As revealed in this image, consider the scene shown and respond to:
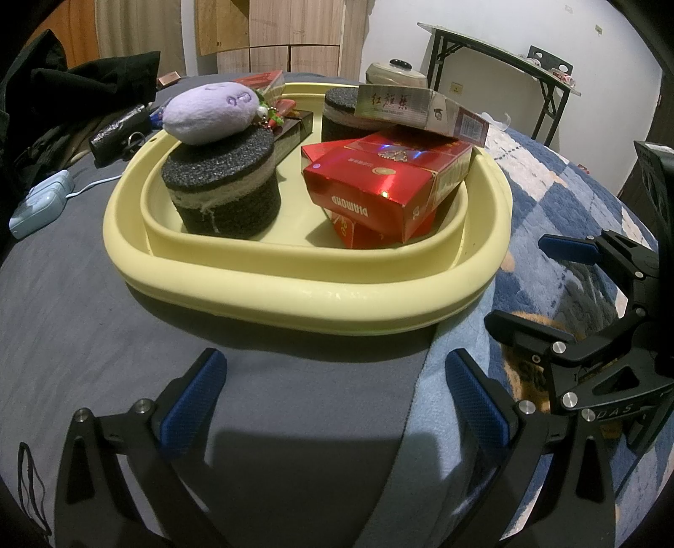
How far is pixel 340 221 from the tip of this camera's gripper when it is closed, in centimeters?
6.3

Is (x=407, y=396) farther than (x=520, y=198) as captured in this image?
No

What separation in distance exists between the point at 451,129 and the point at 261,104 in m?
0.11

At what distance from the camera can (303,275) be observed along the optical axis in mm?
106

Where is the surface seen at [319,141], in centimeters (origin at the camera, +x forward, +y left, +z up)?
(21.5, 1.2, 12.3)

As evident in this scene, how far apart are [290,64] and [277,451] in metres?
2.06

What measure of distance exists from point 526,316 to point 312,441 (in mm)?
137

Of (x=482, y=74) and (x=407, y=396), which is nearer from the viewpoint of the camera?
(x=407, y=396)

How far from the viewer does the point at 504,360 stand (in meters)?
0.11

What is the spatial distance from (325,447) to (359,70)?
90.07 inches

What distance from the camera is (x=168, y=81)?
1.096 feet

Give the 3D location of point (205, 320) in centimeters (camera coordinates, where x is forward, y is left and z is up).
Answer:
(12.1, 6.5, -2.2)

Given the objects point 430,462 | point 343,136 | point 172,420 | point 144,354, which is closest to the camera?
point 172,420

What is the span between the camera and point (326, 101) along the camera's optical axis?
0.17 meters

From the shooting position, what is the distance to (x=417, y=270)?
0.11m

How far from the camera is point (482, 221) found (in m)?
0.13

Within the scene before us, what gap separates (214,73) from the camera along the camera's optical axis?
1.58 m

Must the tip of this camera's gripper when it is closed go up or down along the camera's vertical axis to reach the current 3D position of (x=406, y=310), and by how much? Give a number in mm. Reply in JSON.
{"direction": "up", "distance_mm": 23}

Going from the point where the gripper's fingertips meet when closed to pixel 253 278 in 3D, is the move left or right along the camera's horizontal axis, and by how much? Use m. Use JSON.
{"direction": "left", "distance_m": 0.028}

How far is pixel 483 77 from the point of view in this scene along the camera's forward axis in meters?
1.28

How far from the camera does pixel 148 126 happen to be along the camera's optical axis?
0.22 meters

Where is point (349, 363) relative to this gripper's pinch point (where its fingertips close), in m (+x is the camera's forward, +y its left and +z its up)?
(-0.016, -0.008, -0.004)

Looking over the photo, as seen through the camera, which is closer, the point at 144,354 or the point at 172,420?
the point at 172,420

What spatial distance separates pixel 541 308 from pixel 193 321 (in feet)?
0.68

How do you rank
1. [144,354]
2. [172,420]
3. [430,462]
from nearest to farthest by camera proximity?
[172,420] < [430,462] < [144,354]

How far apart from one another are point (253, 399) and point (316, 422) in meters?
0.03

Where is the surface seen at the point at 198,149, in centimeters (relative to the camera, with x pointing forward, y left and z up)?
(11.8, 7.4, 7.0)
